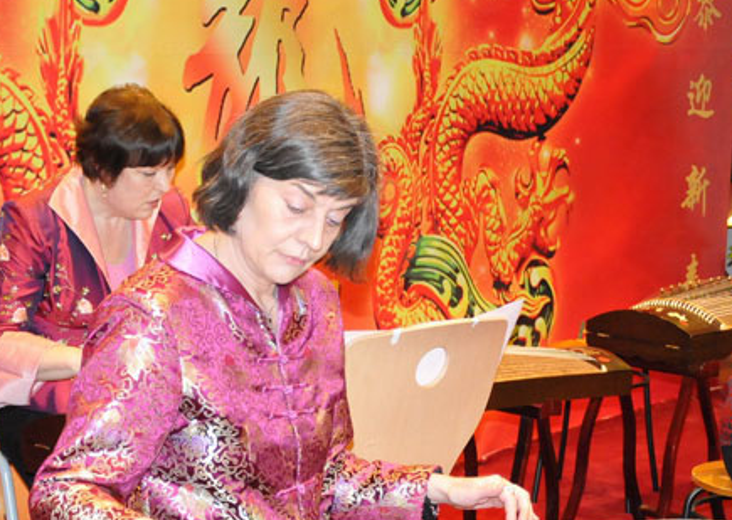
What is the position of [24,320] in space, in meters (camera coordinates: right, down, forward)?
(-0.69, 0.12, 3.02)

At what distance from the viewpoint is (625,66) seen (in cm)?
543

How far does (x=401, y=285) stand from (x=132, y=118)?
171 centimetres

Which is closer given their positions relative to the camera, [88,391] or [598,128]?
[88,391]

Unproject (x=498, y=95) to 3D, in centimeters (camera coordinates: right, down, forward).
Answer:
(44, -55, 487)

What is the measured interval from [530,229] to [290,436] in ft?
10.8

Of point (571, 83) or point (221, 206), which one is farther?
point (571, 83)

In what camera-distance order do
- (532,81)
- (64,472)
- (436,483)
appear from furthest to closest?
1. (532,81)
2. (436,483)
3. (64,472)

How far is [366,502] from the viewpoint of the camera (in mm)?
2030

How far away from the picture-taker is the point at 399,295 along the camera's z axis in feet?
14.9

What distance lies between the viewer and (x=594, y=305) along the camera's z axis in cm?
540

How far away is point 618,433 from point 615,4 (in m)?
1.60

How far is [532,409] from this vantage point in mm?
3471

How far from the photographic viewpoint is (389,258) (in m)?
4.51

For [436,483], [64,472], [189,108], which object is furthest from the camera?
[189,108]

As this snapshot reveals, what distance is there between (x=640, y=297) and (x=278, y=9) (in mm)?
2229

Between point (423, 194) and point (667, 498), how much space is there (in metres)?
1.26

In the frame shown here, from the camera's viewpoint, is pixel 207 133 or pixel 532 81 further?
pixel 532 81

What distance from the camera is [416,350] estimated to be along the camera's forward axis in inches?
105

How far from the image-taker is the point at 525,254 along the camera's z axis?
507 centimetres

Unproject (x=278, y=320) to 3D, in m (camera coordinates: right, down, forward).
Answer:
(-0.11, 0.08, 1.91)

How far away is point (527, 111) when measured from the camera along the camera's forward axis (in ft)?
16.4

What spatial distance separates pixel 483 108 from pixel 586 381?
1.66 metres
